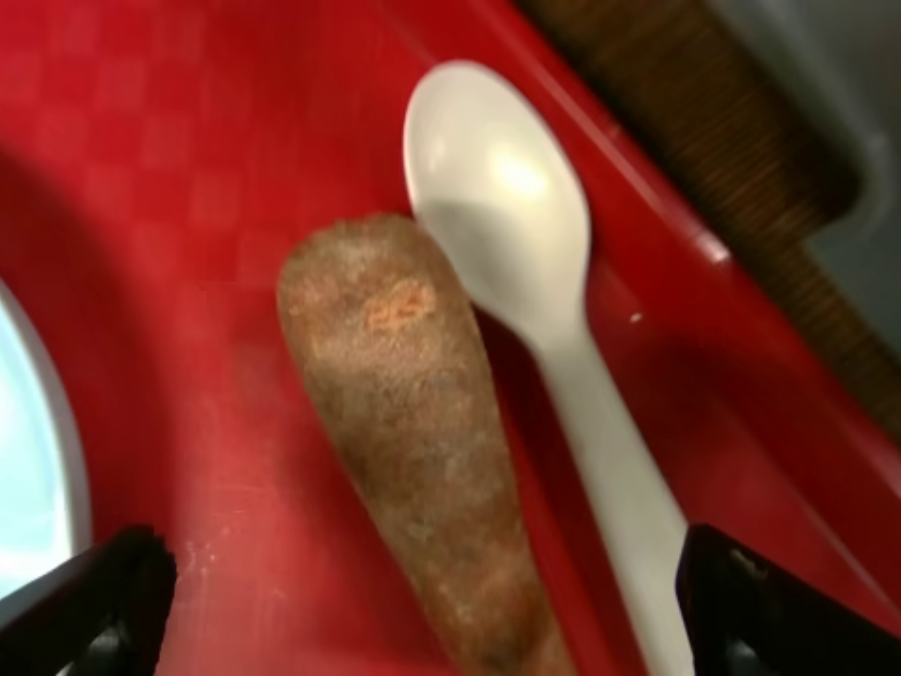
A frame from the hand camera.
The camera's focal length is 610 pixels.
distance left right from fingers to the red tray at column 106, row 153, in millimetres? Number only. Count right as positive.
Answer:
-73
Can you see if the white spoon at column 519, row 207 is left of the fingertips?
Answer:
no
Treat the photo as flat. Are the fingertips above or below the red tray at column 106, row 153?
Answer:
below
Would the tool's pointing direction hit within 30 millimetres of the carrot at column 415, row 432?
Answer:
yes
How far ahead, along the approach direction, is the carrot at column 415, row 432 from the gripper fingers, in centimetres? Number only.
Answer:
1.6
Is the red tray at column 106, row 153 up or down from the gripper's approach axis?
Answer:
up
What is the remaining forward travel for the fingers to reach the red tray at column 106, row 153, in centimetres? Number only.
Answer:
7.4
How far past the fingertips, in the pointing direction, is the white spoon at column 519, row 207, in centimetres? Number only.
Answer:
5.4
